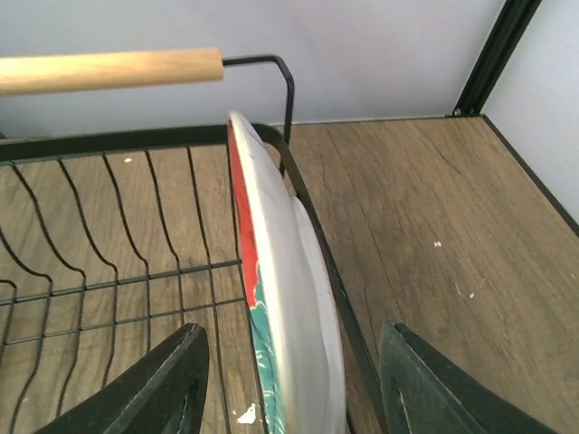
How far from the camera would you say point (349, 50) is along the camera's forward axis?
48.7 centimetres

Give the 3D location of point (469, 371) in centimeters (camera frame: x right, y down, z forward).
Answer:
(15.0, 12.8, 28.9)

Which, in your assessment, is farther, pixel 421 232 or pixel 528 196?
pixel 528 196

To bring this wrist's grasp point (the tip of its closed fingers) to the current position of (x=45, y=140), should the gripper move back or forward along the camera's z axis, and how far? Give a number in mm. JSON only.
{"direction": "forward", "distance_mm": 118}

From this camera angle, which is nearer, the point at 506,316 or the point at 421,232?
the point at 506,316

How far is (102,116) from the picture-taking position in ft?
1.662

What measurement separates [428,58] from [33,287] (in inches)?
22.15

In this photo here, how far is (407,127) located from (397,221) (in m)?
0.179

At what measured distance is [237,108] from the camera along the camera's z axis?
52.8cm

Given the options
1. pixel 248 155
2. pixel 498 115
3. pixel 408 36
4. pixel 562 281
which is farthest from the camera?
pixel 498 115

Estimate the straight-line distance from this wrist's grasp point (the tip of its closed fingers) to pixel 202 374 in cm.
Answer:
2.6

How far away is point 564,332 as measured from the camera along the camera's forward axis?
1.033 feet

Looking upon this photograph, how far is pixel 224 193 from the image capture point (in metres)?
0.400

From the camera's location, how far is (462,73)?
54.0cm

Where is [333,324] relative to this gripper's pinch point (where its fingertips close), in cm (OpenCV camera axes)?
(1.2, -0.3, 0.9)

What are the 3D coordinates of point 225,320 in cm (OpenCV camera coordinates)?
(-5.4, 9.0, 30.7)

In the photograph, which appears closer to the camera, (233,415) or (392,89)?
(233,415)

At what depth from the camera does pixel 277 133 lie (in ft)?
0.741

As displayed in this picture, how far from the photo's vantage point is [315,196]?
1.329 feet

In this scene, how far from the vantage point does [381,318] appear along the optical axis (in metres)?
0.315

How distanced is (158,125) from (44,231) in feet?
0.788

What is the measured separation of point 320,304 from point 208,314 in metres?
0.229

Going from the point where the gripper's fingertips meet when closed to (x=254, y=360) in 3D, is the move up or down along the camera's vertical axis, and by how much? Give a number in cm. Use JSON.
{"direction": "down", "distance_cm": 8.3}

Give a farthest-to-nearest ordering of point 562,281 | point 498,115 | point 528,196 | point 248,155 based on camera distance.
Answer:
1. point 498,115
2. point 528,196
3. point 562,281
4. point 248,155

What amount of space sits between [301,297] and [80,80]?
6.80 inches

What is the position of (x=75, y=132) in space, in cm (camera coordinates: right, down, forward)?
(-31.3, -12.5, 51.6)

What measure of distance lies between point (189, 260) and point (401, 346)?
0.290m
